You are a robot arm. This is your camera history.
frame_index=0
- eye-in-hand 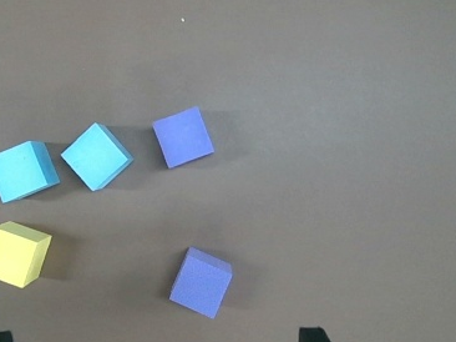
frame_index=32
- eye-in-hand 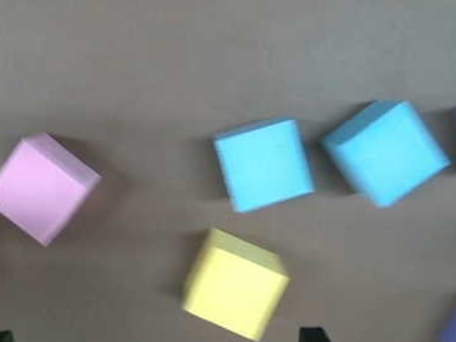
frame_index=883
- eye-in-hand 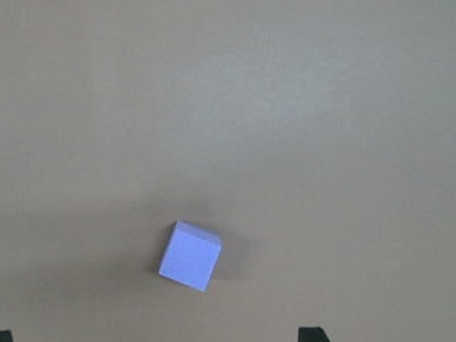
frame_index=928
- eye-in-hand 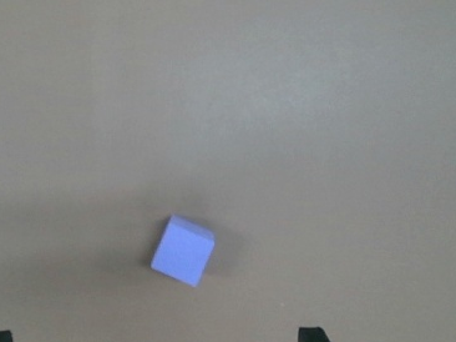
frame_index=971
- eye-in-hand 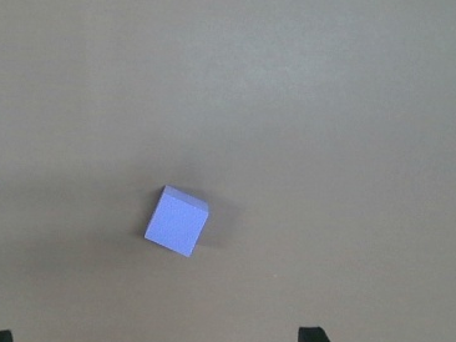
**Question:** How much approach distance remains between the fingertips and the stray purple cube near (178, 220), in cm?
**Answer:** roughly 41.2 cm

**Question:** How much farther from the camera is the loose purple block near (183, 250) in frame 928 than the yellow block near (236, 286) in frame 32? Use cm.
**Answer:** 19.2 cm

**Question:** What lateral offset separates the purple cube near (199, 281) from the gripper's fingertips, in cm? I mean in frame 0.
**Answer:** right: 2.8 cm

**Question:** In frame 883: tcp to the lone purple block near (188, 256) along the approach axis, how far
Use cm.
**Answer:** roughly 41.2 cm

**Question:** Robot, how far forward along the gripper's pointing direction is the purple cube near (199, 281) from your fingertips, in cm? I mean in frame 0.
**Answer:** roughly 41.5 cm

